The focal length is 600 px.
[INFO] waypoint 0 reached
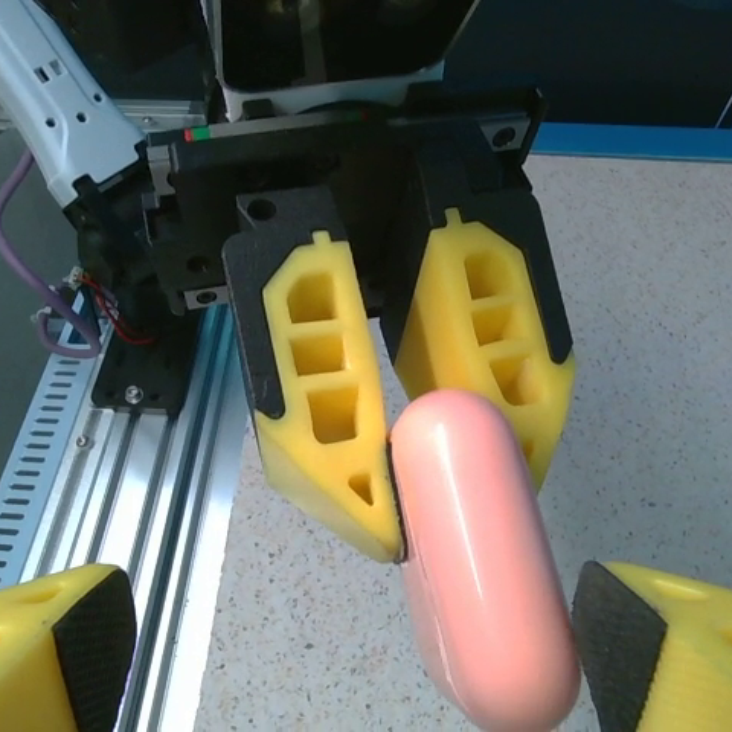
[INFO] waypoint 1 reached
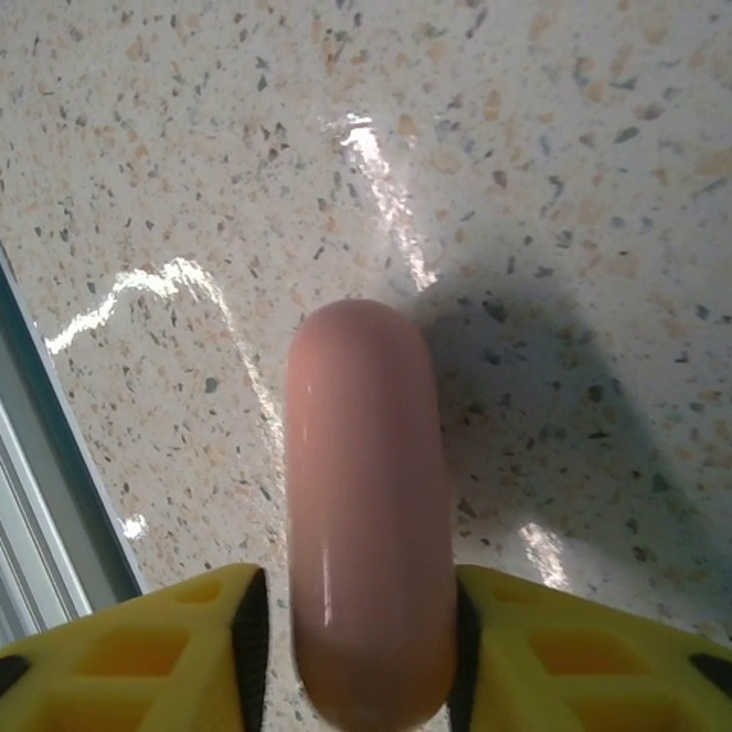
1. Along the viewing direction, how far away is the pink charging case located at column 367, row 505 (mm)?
71
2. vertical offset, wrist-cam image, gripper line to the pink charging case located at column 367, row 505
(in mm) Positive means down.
-26
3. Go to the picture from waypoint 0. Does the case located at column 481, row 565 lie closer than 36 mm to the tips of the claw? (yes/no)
yes
